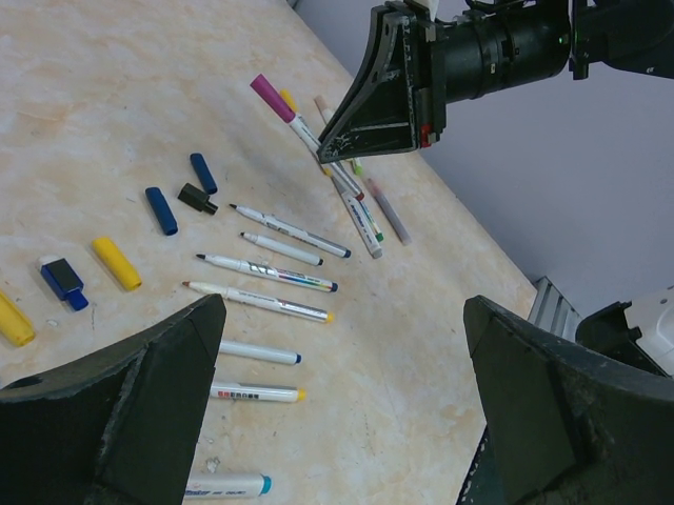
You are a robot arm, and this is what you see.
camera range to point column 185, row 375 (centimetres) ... 11.4
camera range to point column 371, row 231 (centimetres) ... 48.1
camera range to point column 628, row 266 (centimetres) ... 67.4
